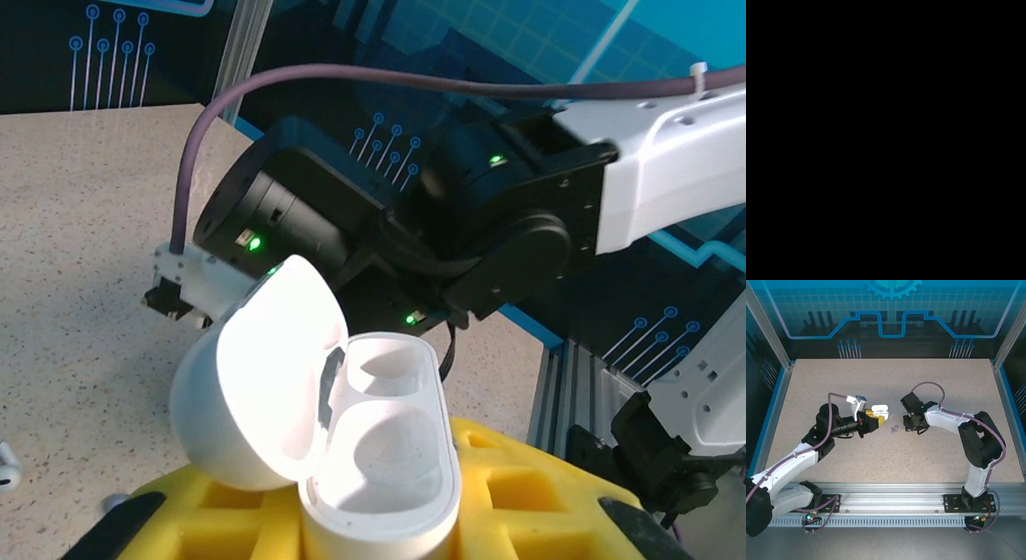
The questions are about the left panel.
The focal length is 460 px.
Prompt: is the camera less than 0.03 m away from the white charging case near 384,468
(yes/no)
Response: No.

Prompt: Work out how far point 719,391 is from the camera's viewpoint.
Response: 33.1 cm.

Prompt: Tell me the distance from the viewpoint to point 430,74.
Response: 68.1 cm.

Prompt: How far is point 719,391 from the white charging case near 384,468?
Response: 37.1 cm.

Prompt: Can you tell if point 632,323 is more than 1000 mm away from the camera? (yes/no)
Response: No.

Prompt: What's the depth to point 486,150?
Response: 20.0 cm.

